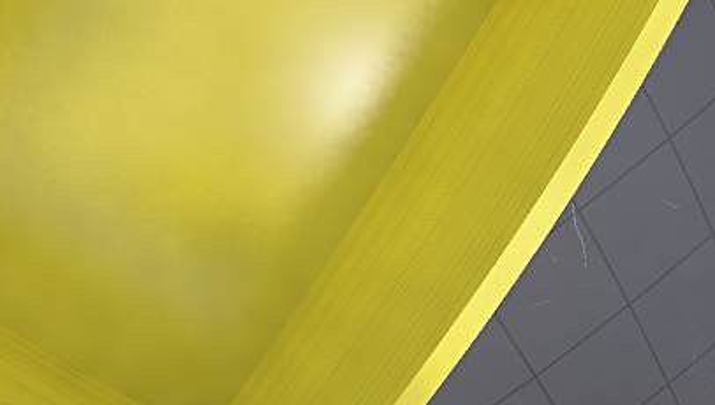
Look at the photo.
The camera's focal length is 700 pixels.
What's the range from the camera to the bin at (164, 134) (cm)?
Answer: 17.9 cm
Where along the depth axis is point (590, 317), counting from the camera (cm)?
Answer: 21.3 cm
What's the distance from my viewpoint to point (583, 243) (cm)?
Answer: 20.7 cm
